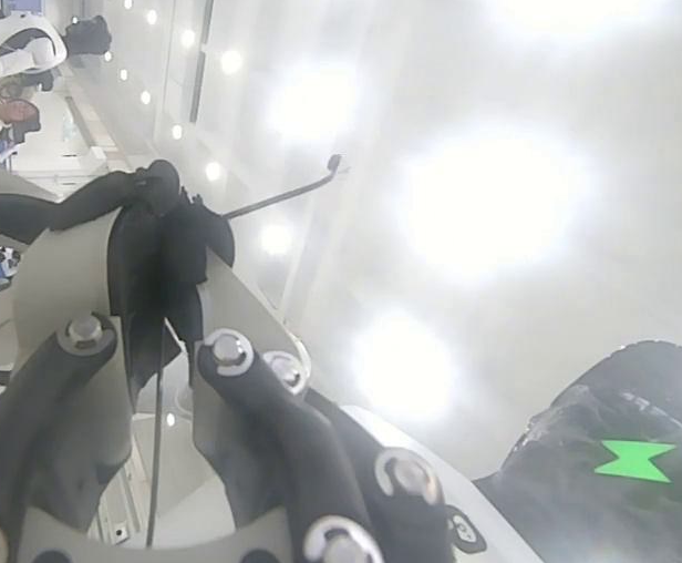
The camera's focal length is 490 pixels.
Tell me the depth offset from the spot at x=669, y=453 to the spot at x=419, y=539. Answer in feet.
-1.4

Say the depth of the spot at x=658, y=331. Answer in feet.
14.0

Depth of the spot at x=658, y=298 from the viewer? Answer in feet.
13.9

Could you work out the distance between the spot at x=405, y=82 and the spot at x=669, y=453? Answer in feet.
15.0

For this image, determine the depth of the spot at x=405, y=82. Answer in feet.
15.3

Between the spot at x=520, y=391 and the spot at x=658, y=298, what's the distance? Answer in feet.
3.9

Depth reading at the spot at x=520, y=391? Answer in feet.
15.9

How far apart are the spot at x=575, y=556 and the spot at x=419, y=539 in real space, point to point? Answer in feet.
1.6

